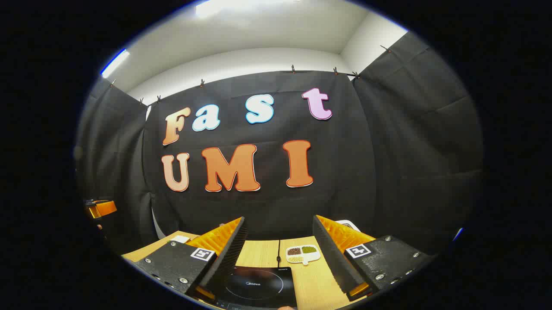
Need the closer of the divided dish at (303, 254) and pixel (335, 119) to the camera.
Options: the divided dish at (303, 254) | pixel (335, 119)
the divided dish at (303, 254)
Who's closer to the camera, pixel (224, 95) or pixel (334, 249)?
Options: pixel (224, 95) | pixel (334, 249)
pixel (334, 249)
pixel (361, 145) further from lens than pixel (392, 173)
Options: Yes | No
Yes
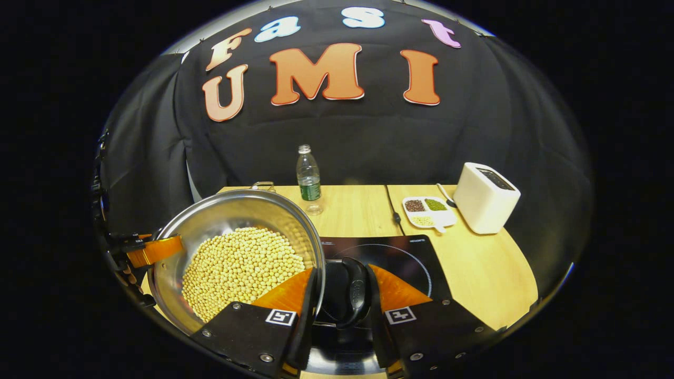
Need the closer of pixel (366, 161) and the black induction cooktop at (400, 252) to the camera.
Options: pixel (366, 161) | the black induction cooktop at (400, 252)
the black induction cooktop at (400, 252)
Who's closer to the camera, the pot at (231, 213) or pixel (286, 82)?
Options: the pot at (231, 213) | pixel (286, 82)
the pot at (231, 213)
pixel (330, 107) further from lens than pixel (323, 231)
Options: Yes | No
Yes
